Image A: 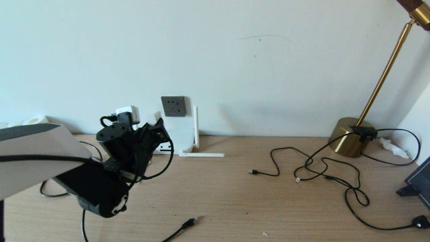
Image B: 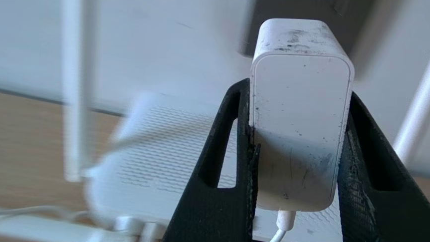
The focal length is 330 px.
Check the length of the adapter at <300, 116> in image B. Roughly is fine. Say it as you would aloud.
seven centimetres
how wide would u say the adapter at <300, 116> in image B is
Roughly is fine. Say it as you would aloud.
three centimetres
